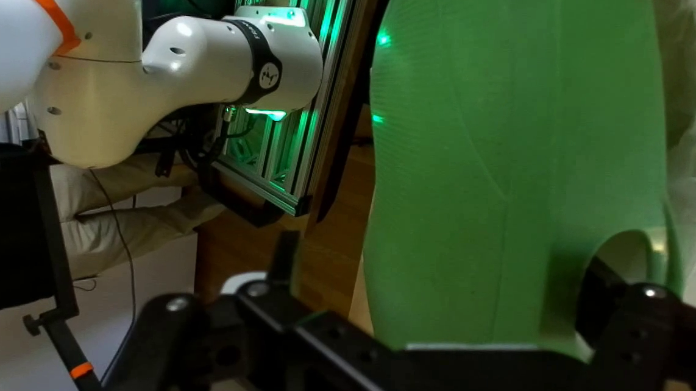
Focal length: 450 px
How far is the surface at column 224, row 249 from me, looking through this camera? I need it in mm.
About 2304mm from the camera.
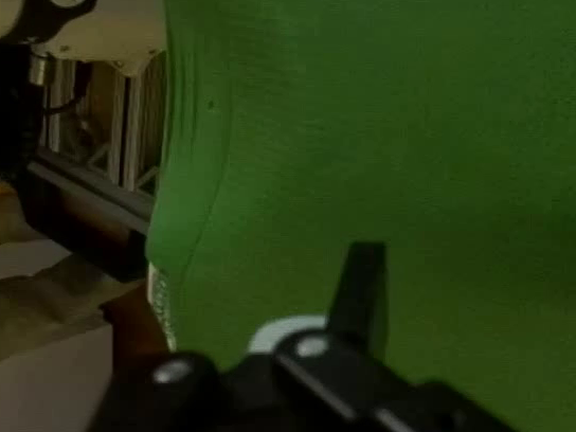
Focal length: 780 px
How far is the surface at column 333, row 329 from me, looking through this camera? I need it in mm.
About 127mm from the camera.
